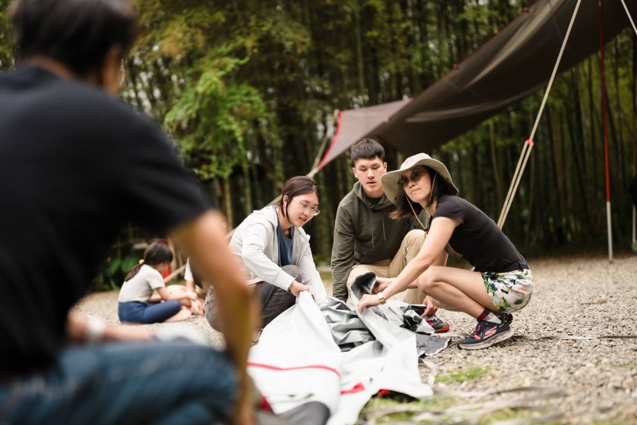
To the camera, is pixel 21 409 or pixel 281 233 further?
pixel 281 233

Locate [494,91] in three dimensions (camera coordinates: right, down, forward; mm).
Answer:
(1872, -1283, 7113)

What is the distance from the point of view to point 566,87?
932 centimetres

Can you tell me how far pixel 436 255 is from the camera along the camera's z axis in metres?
2.86

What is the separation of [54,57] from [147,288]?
4.19 m

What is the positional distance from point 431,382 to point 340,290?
1449 millimetres

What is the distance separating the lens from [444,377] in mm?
2493

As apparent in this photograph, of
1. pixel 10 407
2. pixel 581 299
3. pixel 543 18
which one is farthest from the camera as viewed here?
pixel 543 18

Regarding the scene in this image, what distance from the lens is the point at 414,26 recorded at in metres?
9.58

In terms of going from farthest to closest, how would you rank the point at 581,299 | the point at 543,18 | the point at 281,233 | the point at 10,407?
the point at 543,18 > the point at 581,299 > the point at 281,233 > the point at 10,407

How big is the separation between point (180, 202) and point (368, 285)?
2222mm

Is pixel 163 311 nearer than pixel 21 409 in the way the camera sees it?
No

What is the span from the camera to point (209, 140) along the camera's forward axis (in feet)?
28.3

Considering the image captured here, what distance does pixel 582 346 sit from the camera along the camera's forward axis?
2.90 m

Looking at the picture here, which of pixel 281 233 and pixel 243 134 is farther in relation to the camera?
pixel 243 134

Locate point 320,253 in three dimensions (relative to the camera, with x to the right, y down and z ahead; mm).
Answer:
(29, 644, 10369)

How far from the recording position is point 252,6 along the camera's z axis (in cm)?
877

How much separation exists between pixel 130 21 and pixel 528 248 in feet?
31.2

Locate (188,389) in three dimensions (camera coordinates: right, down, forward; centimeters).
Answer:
(-20, 28, 102)

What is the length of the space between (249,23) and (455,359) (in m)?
6.73

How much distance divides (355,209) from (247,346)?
107 inches

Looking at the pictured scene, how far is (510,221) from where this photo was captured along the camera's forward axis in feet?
35.0

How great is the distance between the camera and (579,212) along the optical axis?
412 inches
